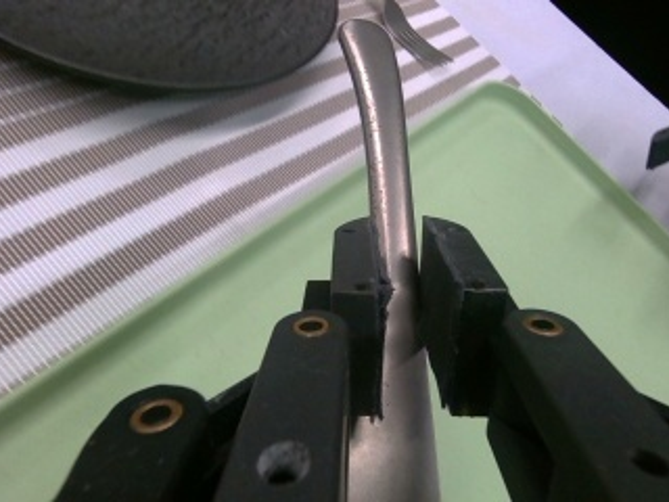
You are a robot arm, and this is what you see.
Input: What's the depth of the dark round plate at pixel <149, 36> in this frame? Give it in cm. Just the number.
Output: 21.0
Input: Of the spot at pixel <243, 440> and the spot at pixel <542, 170>, which has the smaller depth?
Output: spot at pixel <243, 440>
Input: How far is the spot at pixel <417, 103> located from the dark round plate at pixel <149, 36>? Give it in cm. Just the number.
Output: 15.5
Input: What is the depth value of the spot at pixel <417, 103>? Give it in cm. Just the number.
Output: 28.2
